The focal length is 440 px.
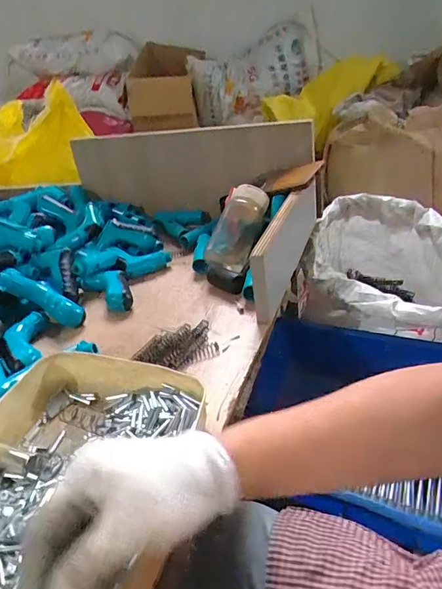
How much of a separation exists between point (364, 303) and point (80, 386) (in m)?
0.469

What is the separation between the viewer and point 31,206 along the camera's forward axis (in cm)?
96.4

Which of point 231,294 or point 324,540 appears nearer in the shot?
point 324,540

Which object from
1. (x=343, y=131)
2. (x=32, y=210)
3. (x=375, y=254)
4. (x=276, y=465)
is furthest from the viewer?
(x=343, y=131)

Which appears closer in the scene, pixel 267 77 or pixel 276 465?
pixel 276 465

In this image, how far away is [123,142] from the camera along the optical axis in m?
0.969

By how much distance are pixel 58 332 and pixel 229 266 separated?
286 millimetres

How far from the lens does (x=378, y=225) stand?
0.996m

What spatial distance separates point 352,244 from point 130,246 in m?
0.550

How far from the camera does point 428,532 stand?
527 millimetres

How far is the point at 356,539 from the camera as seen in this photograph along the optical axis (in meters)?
0.497

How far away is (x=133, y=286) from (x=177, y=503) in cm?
55.3

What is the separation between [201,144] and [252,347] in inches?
20.28

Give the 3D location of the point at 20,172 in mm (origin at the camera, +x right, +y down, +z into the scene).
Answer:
(-569, -344, 1250)

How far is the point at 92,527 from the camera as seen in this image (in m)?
0.245

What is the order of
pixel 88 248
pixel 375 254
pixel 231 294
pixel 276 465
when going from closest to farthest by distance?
1. pixel 276 465
2. pixel 231 294
3. pixel 88 248
4. pixel 375 254

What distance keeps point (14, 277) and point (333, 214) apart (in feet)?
2.199

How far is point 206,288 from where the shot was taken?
72.7 centimetres

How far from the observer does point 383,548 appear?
502 millimetres

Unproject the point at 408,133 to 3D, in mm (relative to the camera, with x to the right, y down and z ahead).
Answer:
(718, -616, 1689)

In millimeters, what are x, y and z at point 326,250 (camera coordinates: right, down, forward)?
(273, -114, 1137)

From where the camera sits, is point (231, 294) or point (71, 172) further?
point (71, 172)

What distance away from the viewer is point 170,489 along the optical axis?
24.6 centimetres
